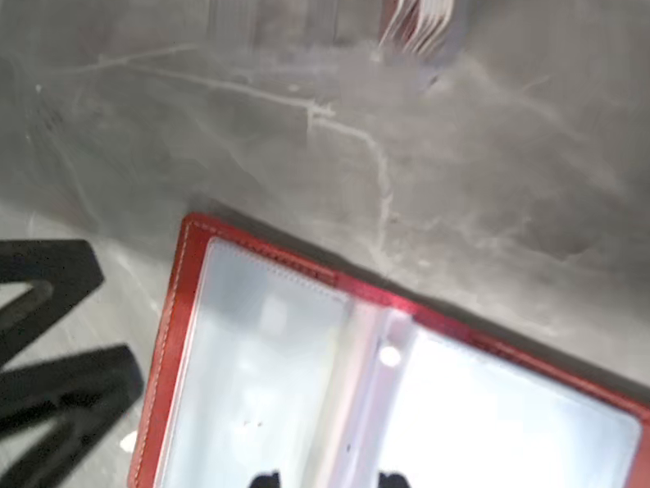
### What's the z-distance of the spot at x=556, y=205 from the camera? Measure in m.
About 0.149 m.

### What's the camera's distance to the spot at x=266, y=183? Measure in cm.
Estimated at 18.3 cm.

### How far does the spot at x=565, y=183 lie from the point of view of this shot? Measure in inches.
I'd say 5.8 in.

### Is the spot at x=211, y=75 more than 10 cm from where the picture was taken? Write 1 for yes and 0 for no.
1

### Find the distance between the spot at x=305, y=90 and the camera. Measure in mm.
It's roughly 173 mm from the lens.

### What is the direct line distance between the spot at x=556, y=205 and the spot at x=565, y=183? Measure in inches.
I get 0.2 in.

